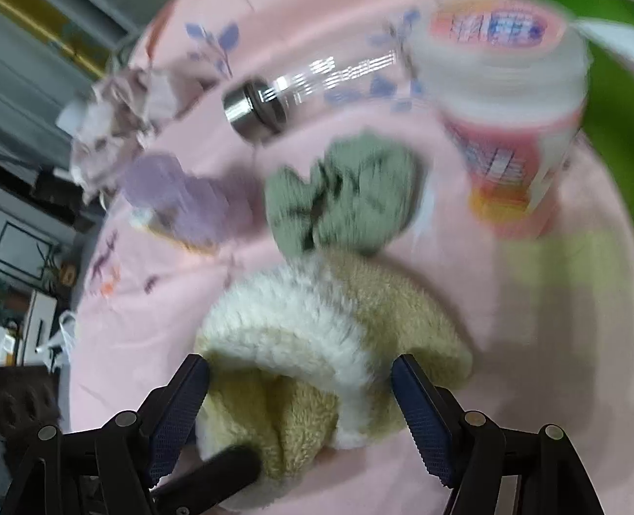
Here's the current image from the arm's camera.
the point at (278, 131) depth (inches)	10.1
the point at (131, 268) range from camera (inches)	12.5
the point at (79, 130) depth from viewpoint (inches)	17.3
more remote of the point at (259, 148) and the point at (438, 367)	point at (259, 148)
Euclidean the point at (278, 131)–the point at (131, 268) (inches)	9.3
